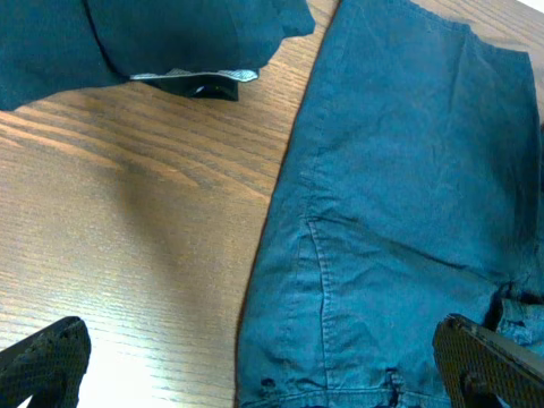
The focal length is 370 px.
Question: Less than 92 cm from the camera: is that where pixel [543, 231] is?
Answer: Yes.

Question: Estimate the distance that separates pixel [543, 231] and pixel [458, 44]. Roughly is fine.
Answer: Approximately 25 cm.

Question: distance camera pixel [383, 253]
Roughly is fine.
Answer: Approximately 36 cm.

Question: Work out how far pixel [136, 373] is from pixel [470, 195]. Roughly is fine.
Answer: Approximately 38 cm.

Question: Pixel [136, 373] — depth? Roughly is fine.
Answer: Approximately 27 cm.

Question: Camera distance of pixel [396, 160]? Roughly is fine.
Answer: Approximately 39 cm.

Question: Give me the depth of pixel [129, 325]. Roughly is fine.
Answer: Approximately 28 cm.

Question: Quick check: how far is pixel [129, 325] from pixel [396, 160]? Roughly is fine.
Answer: Approximately 30 cm.

